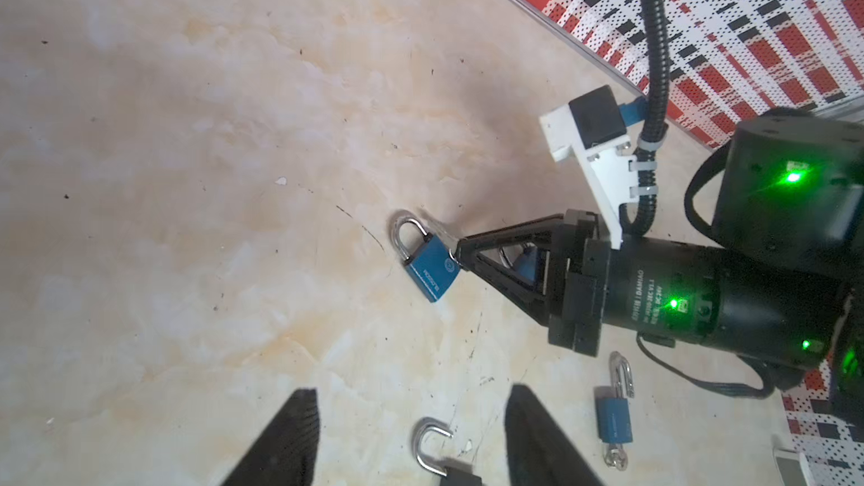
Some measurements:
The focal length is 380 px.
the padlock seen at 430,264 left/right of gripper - Right
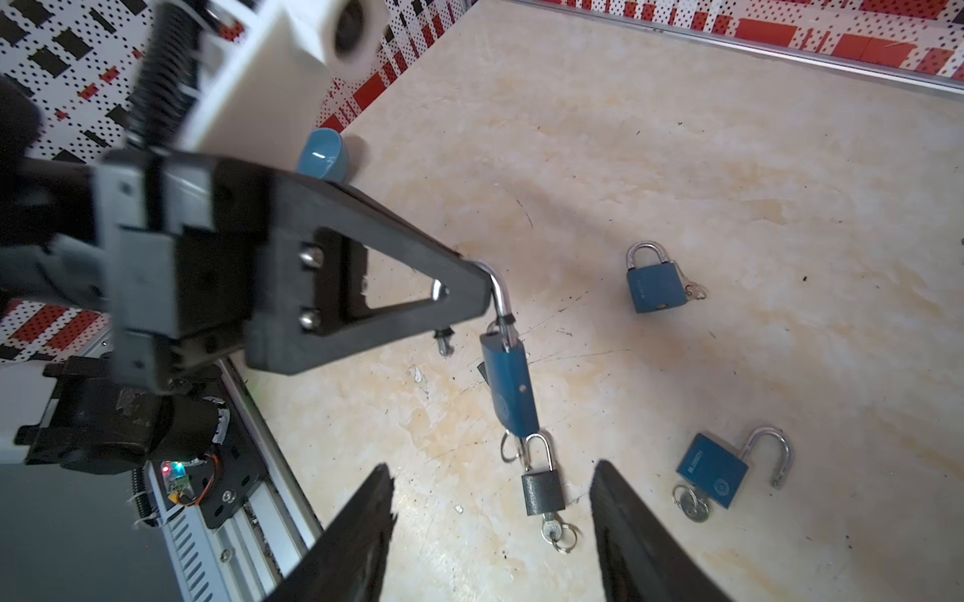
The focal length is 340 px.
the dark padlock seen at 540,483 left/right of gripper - Right
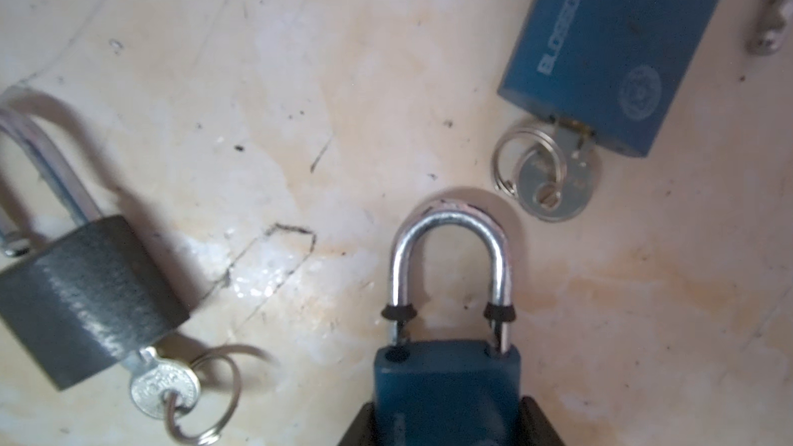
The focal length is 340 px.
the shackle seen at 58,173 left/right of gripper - Left
